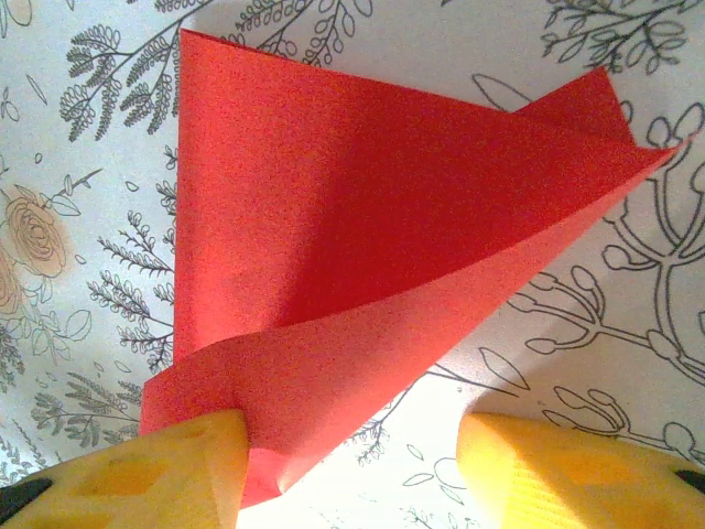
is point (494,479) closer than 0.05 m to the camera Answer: No.
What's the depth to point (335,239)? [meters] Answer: 0.082 m.
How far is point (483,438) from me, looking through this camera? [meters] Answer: 0.085 m.
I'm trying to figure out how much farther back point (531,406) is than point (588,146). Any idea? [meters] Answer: 0.020 m.
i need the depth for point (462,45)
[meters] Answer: 0.065 m.
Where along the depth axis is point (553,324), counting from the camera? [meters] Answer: 0.075 m.
